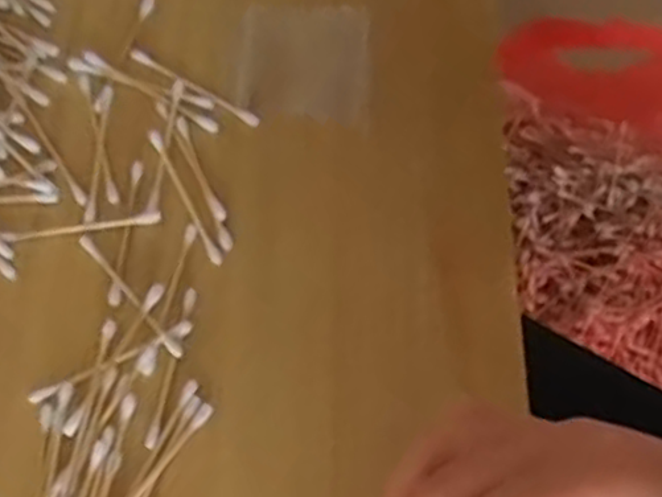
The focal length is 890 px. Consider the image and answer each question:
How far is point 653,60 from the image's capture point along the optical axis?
2.403 ft

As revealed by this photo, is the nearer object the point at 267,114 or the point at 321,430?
the point at 321,430

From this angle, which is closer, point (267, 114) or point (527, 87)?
point (267, 114)

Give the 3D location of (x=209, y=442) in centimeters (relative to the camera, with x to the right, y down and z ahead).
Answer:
(-4.9, 7.8, 35.6)

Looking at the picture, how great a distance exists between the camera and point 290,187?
1.371ft

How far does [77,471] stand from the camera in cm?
33.9

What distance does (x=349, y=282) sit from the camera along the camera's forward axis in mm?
401

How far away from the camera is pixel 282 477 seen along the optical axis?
13.97 inches

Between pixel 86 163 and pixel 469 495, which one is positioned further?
pixel 86 163

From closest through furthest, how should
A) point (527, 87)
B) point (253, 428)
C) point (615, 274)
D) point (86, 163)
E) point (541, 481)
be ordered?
point (541, 481)
point (253, 428)
point (86, 163)
point (615, 274)
point (527, 87)

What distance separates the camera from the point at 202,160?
41.8cm

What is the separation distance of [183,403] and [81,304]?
0.06 metres

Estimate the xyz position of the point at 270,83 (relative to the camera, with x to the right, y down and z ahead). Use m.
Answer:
(-0.030, -0.080, 0.439)

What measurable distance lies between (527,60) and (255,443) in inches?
21.66

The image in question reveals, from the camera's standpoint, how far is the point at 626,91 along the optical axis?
0.79 m

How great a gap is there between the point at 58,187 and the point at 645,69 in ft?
1.75

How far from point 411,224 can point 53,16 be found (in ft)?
0.68

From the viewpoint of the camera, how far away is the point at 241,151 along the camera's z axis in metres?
0.42

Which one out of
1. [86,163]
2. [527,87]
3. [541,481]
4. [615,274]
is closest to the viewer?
[541,481]

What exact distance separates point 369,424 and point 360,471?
0.02 metres

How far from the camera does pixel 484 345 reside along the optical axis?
1.307ft

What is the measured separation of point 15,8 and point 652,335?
0.56 meters

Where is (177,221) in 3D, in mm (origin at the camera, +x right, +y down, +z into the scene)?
(-69, -12, 398)
